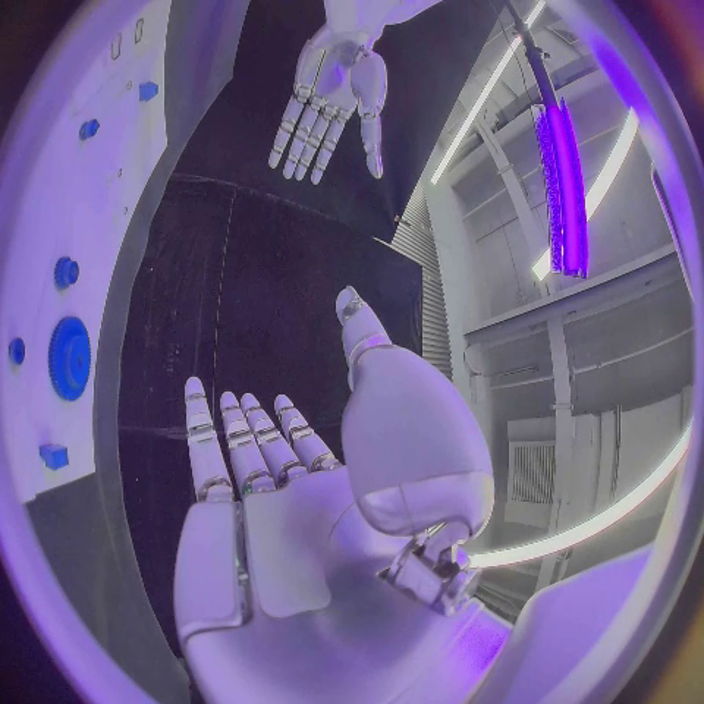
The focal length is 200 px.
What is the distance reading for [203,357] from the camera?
61.3 cm

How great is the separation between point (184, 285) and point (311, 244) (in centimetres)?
52.9

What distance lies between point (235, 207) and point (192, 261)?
24.3 cm

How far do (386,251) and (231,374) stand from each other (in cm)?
87.5

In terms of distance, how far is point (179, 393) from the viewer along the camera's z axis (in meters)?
0.56

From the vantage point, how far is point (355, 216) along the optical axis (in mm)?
885

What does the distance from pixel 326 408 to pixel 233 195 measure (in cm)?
81.5

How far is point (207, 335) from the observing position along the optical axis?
624mm

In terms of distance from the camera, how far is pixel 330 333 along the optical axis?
0.83 metres

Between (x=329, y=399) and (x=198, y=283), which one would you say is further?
(x=329, y=399)

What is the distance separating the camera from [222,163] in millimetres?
567

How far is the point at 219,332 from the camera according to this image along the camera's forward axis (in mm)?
636

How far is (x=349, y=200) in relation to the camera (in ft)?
2.75

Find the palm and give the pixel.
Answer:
(270, 544)

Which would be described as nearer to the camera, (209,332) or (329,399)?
(209,332)

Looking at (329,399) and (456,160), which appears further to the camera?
(456,160)

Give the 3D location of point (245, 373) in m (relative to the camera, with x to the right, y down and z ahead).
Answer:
(-0.369, 0.064, 0.680)

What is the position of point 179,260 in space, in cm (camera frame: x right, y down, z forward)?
(-59.8, -26.5, 53.8)
